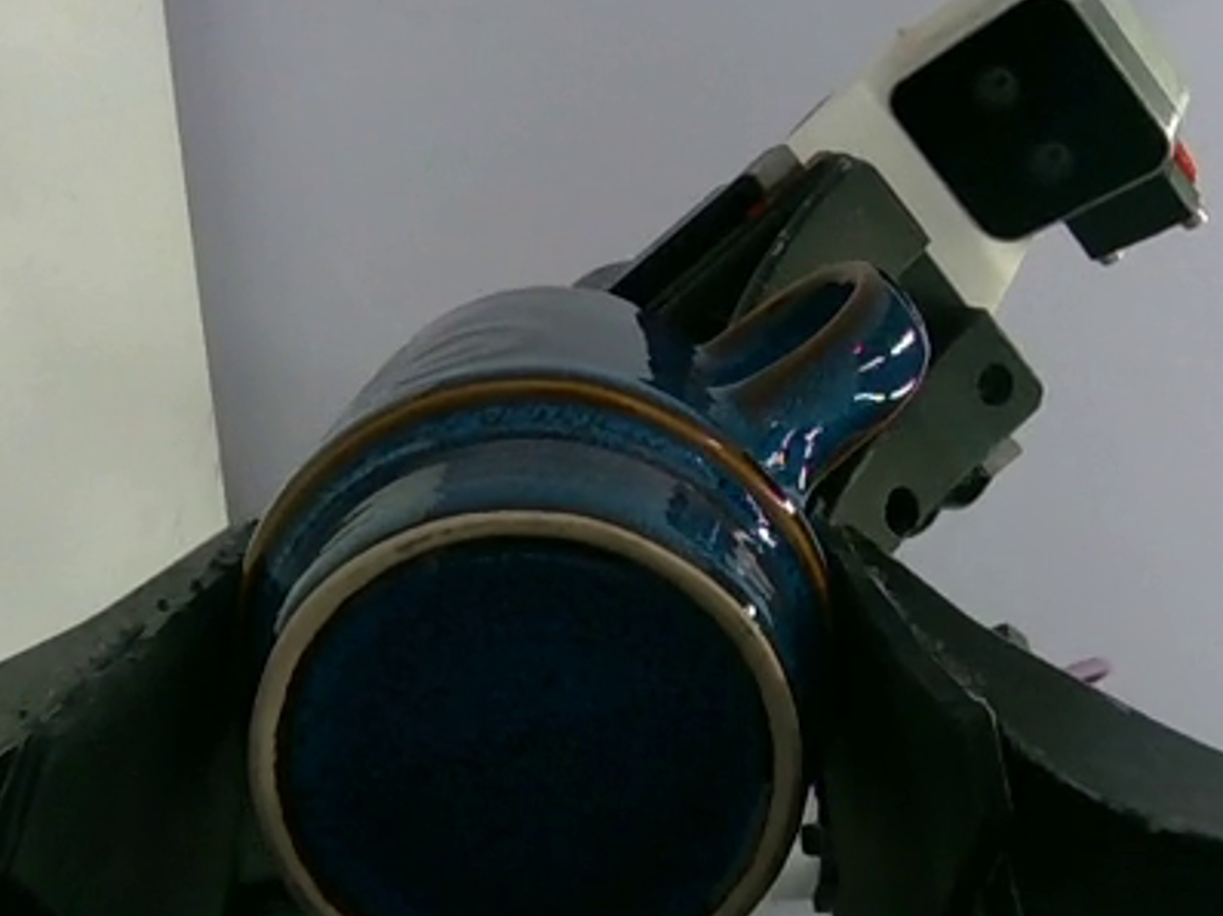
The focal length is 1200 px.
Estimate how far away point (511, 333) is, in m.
0.14
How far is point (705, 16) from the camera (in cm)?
78.1
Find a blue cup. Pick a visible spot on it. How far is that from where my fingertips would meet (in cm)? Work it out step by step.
Where the fingertips would meet: pixel (534, 598), depth ≈ 14.8 cm
Blue cup: pixel (536, 582), depth ≈ 10.8 cm
Ahead = object depth − fingertip depth = 10.8 − 14.8 = -4.0 cm
Right of the fingertips ≈ 0.2 cm
Down from the fingertips ≈ -0.8 cm
Total distance = √(ahead² + right² + down²) = √((-4.0)² + 0.2² + (-0.8)²) = 4.1 cm
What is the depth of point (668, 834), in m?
0.11
